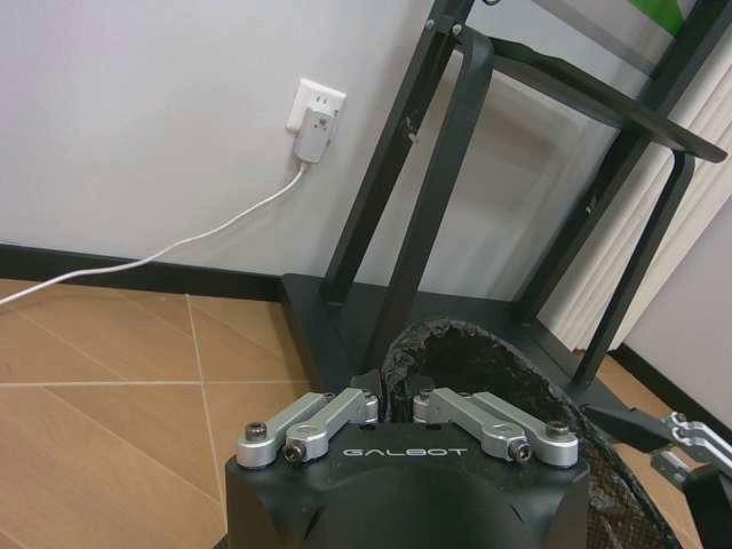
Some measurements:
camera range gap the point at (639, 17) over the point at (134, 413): 0.312 m
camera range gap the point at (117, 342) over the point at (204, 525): 0.179 m
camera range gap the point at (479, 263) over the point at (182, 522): 0.633 m
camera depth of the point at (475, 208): 1.026 m
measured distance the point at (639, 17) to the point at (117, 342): 1.148 m
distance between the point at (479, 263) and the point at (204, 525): 0.846 m
